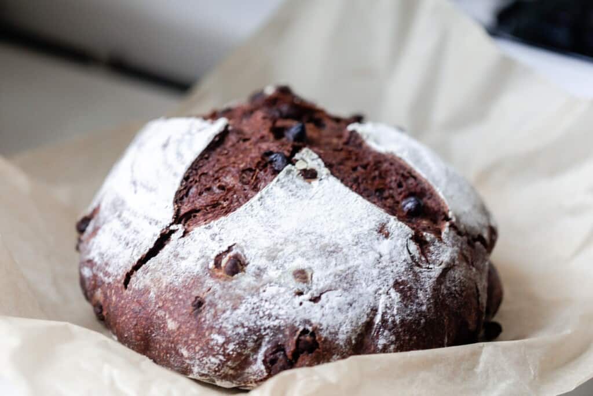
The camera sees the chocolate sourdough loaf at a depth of 0.490 meters.
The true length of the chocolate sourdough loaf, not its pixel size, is 0.195 meters.
